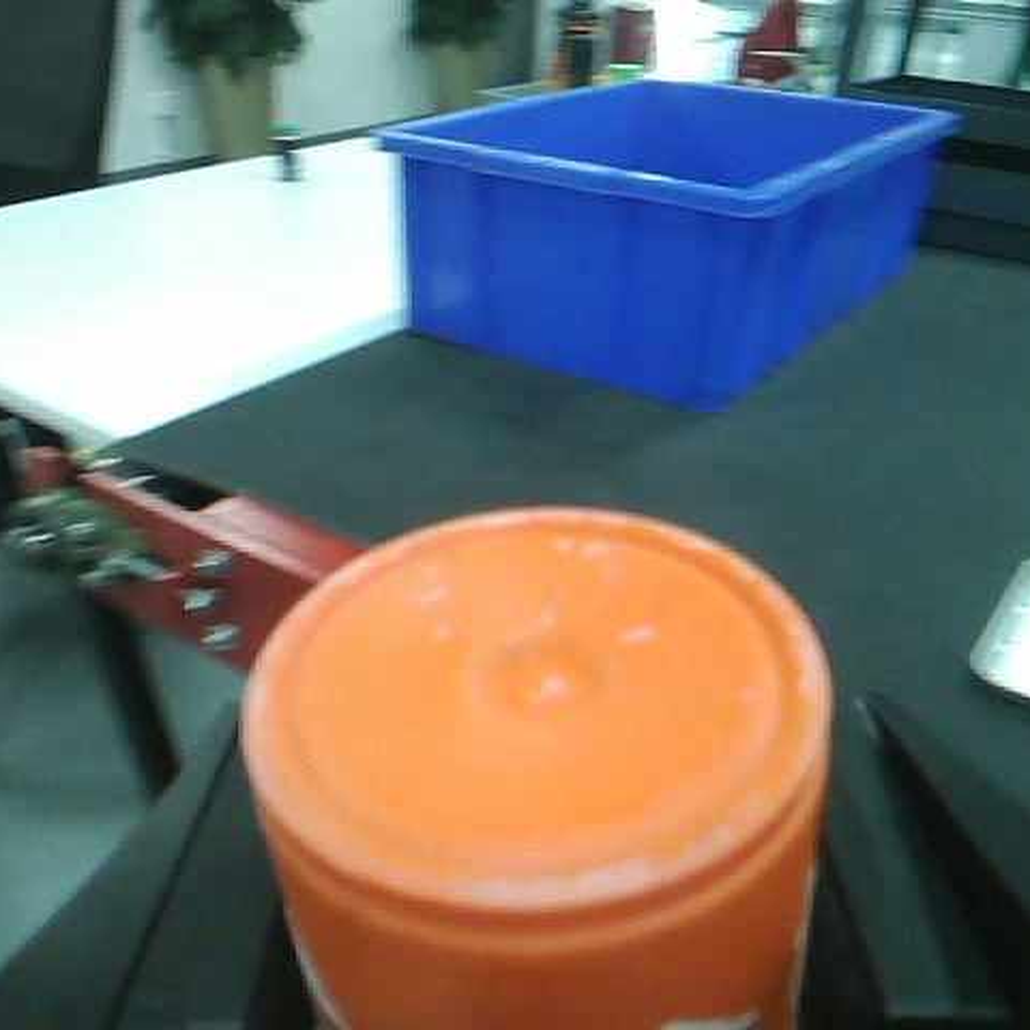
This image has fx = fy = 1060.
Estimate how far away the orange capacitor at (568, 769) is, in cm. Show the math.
Actual span: about 4.2 cm
Edge pixels: (249, 769), (829, 769)
Span in pixels = 829 - 249 = 580 px
Depth = focal length * actual span / span in pixels = 1060 * 4.2 / 580 = 7.7 cm
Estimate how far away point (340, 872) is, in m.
0.07
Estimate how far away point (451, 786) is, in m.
0.07
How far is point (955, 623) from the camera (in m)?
0.60
